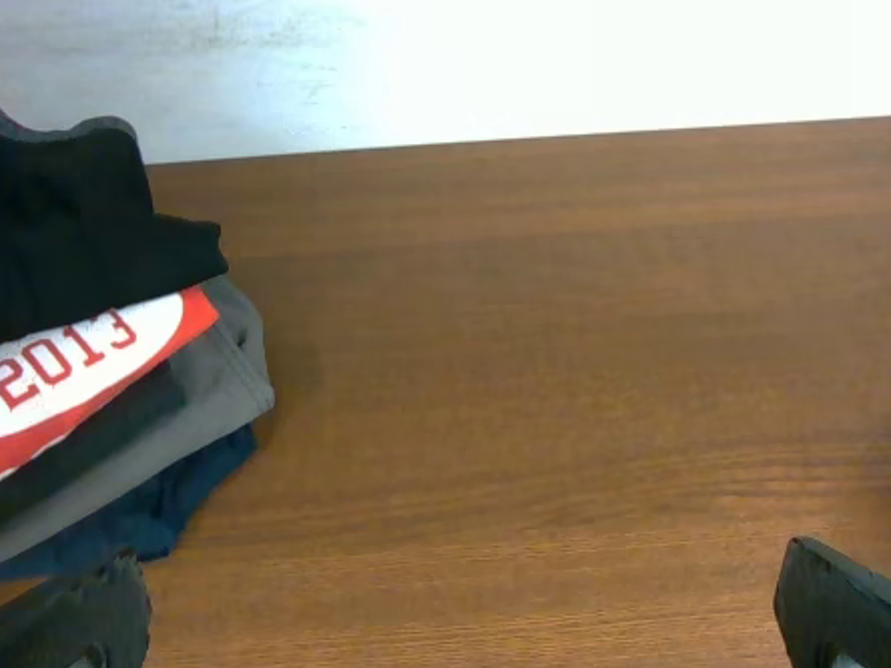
fingertips to the dark fabric near (137,524), forward component along the gripper's axis only? A rough figure will do. 24 cm.
Does the dark fabric near (137,524) sit on the left-hand side of the gripper in this picture? True or false? True.
